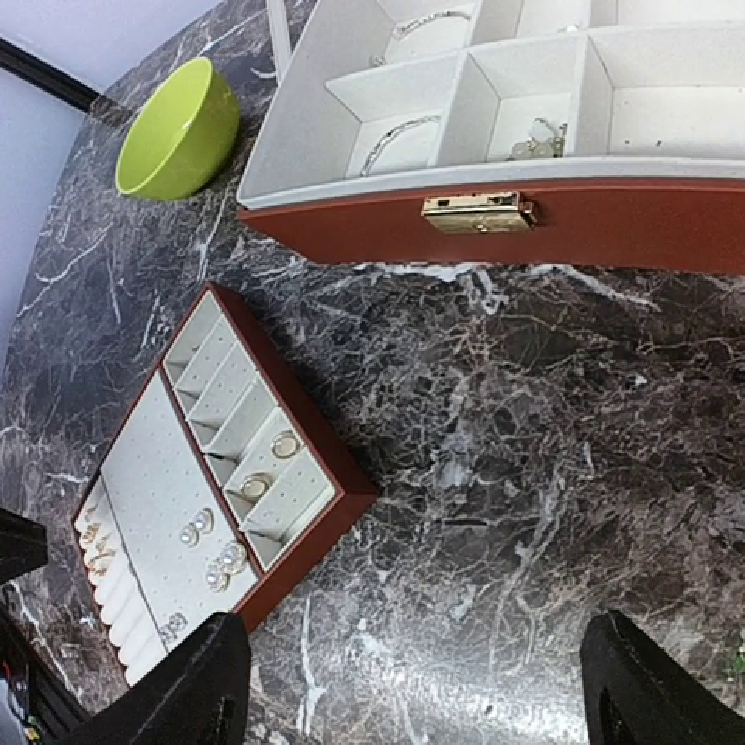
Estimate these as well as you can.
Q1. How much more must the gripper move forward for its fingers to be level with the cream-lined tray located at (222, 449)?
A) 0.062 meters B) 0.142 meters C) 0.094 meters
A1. B

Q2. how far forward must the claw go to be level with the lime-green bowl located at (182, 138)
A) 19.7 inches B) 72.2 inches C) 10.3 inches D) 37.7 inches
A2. C

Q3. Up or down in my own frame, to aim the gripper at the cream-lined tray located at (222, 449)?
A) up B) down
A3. B

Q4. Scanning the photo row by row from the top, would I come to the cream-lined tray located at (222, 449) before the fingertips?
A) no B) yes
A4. B

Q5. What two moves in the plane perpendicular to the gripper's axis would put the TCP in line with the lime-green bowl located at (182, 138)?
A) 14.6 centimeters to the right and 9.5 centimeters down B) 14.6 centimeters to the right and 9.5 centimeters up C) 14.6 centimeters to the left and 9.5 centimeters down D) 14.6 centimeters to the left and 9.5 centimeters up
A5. D

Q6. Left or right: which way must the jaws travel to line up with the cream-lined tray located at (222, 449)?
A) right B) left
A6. B

